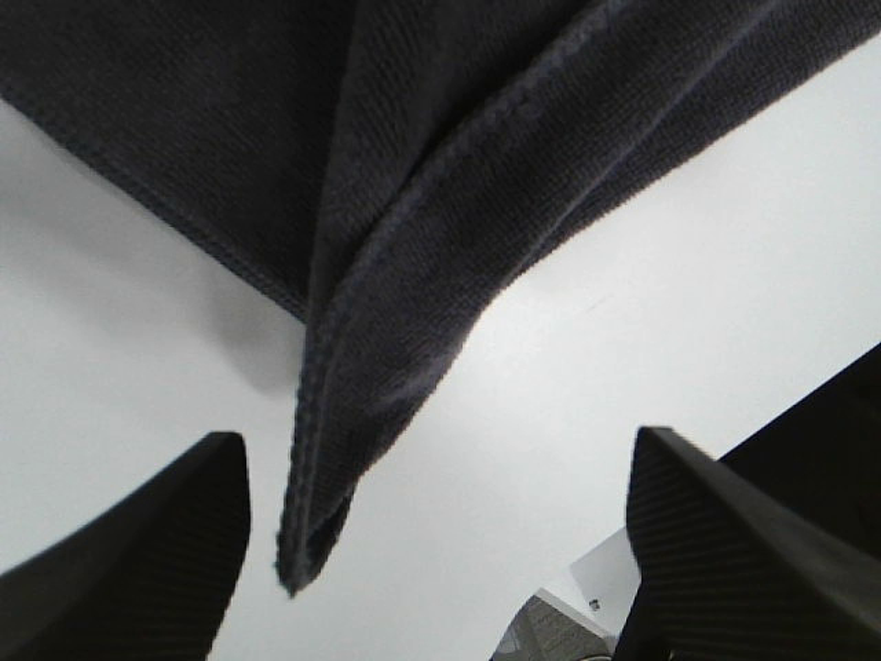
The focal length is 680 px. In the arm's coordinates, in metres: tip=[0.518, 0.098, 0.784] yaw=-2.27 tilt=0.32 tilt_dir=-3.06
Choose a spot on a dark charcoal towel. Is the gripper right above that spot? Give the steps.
Dark charcoal towel: pixel (377, 157)
Where the gripper would land: (404, 371)
Gap right in the image ≈ -0.003 m
Gap up in the image ≈ 0.046 m
Image right, in the arm's axes = (cos(yaw), sin(yaw)) = (cos(-2.27), sin(-2.27)) = (-0.644, -0.765)
Image up, in the arm's axes = (-sin(yaw), cos(yaw)) = (0.765, -0.644)
Move = gap right × image right + gap up × image up = -0.003 × (-0.644, -0.765) + 0.046 × (0.765, -0.644) = (0.037, -0.027) m
Target = tip + move = (0.518, 0.098) + (0.037, -0.027) = (0.555, 0.071) m
Length of the move = √(0.037² + (-0.027)²) = 0.046 m
Lined up (within 0.02 m)? 0.046 ≥ 0.02, so no
